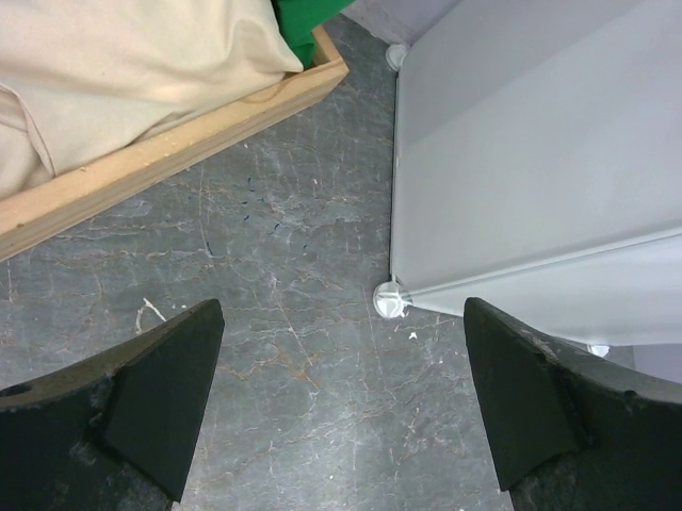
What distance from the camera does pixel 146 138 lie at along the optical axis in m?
0.28

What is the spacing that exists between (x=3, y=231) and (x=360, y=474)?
0.31 metres

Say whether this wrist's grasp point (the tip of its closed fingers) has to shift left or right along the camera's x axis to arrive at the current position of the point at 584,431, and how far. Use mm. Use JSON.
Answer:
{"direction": "right", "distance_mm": 43}

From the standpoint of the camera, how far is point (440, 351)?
1.461ft

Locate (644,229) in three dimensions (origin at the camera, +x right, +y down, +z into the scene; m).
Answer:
(0.168, -0.014, 0.234)

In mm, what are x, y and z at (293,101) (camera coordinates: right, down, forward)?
(-47, -134, 362)

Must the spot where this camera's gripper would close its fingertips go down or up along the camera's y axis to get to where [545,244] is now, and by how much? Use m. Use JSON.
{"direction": "up", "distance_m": 0.026}

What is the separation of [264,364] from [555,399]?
0.28 m

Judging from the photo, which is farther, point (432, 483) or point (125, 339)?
point (432, 483)

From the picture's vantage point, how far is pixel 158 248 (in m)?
0.31

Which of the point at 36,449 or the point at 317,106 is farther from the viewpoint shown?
the point at 317,106

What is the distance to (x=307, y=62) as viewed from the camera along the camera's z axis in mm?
380

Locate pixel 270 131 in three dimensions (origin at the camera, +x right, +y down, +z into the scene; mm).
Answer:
(-72, -115, 388)

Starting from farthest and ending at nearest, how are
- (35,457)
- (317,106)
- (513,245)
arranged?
1. (317,106)
2. (513,245)
3. (35,457)

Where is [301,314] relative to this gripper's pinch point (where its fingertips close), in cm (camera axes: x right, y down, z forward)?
(-3.8, 3.3, 21.3)

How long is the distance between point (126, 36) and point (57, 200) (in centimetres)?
11.2

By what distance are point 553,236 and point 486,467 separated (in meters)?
0.29

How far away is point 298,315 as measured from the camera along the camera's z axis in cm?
36.1

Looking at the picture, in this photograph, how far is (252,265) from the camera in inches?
13.66

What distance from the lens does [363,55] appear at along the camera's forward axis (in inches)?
19.09

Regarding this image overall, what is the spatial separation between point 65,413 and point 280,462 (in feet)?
0.94

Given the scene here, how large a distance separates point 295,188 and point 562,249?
230 millimetres

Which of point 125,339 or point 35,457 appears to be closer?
point 35,457

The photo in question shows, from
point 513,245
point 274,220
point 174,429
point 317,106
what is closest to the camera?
point 174,429

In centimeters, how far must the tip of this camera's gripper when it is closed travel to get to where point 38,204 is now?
19.2

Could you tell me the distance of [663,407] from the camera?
52 millimetres

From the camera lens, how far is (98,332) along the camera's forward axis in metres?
0.28
